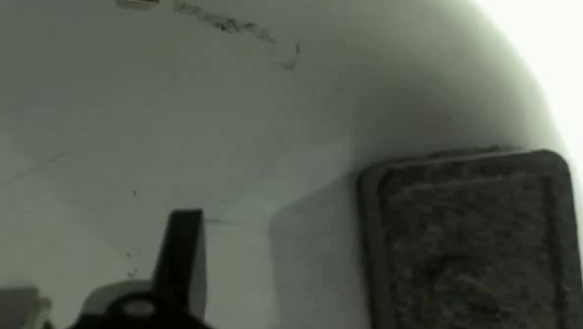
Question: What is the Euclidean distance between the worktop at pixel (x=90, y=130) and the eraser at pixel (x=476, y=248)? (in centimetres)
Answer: 11.1 cm

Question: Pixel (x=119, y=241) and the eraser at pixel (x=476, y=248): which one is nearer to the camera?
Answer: The eraser at pixel (x=476, y=248)

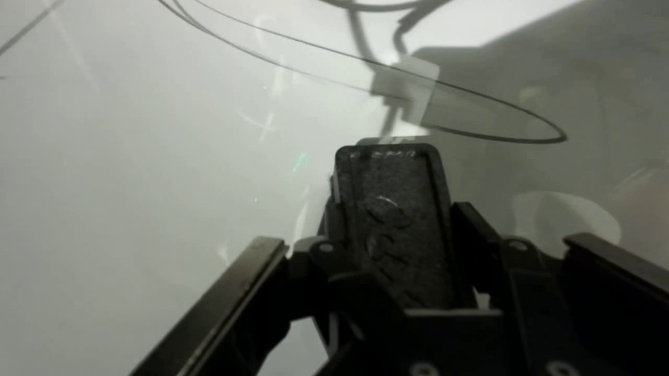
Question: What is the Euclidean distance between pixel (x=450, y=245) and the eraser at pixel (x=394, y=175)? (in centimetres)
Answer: 3.9 cm

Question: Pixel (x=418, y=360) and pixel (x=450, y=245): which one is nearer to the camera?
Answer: Pixel (x=418, y=360)

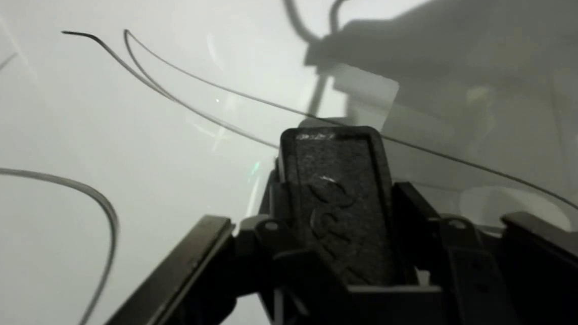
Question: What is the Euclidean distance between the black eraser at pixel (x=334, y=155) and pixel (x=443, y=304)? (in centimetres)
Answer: 8.9 cm

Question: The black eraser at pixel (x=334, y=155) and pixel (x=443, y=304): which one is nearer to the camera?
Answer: Pixel (x=443, y=304)

